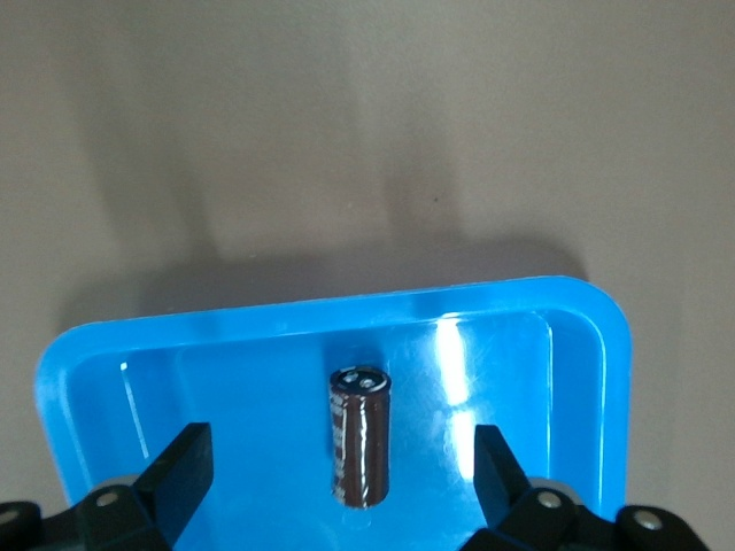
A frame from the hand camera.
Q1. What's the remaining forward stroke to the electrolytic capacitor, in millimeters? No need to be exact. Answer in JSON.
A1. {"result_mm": 36}

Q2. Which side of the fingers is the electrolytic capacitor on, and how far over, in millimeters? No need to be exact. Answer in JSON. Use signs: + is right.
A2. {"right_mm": 6}

